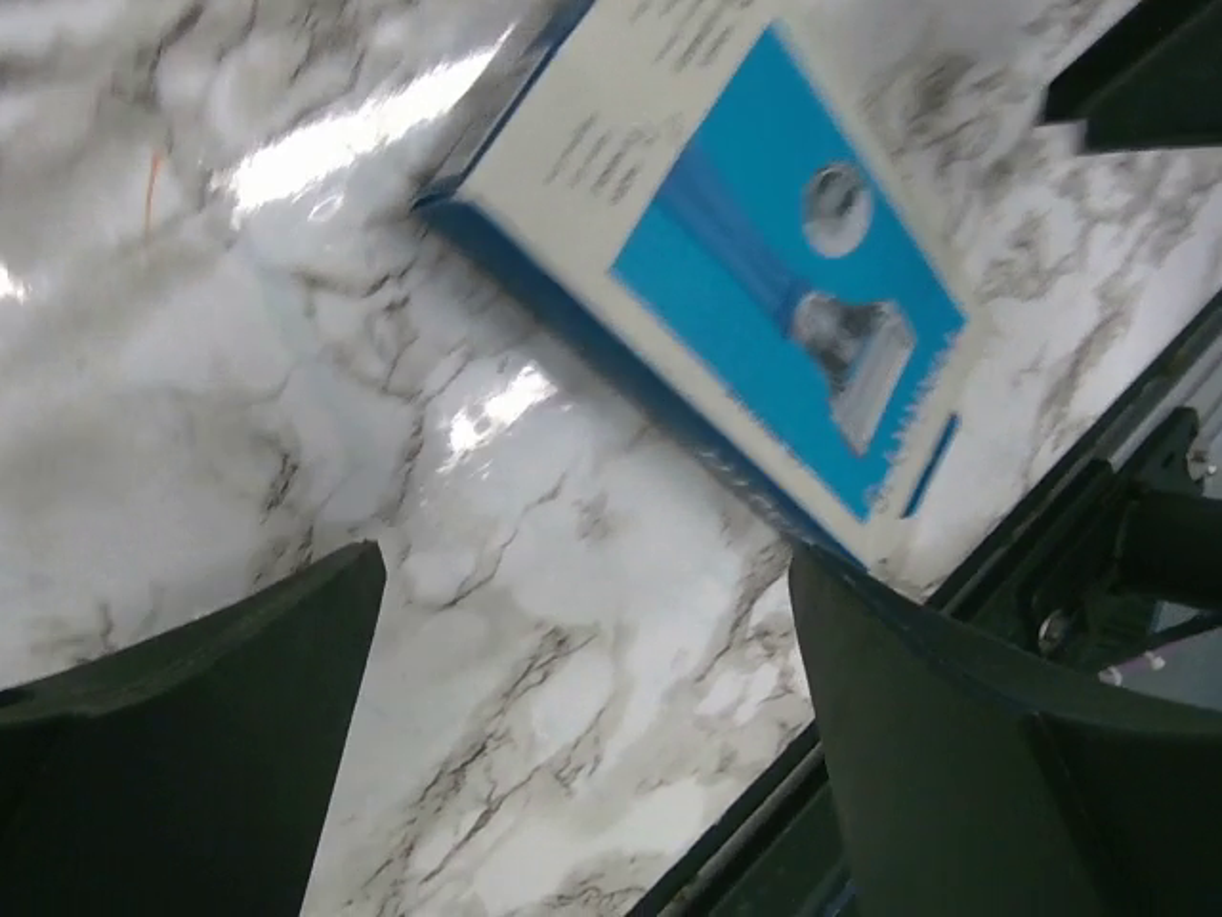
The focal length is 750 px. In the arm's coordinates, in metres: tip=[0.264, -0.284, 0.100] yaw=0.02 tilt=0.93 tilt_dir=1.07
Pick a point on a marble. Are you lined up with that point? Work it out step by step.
Marble: at (256, 373)
Going straight down, the gripper lands at: (445, 511)
Gap right in the image ≈ -0.047 m
Gap up in the image ≈ 0.039 m
Image right, in the arm's axes = (cos(yaw), sin(yaw)) = (cos(0.02), sin(0.02)) = (1.000, 0.020)
Image up, in the arm's axes = (-sin(yaw), cos(yaw)) = (-0.020, 1.000)
Move = gap right × image right + gap up × image up = -0.047 × (1.000, 0.020) + 0.039 × (-0.020, 1.000) = (-0.048, 0.038) m
New position = tip + move = (0.264, -0.284) + (-0.048, 0.038) = (0.216, -0.246) m
Length of the move = √((-0.048)² + 0.038²) = 0.061 m
Lined up (within 0.02 m)? 0.061 ≥ 0.02, so no
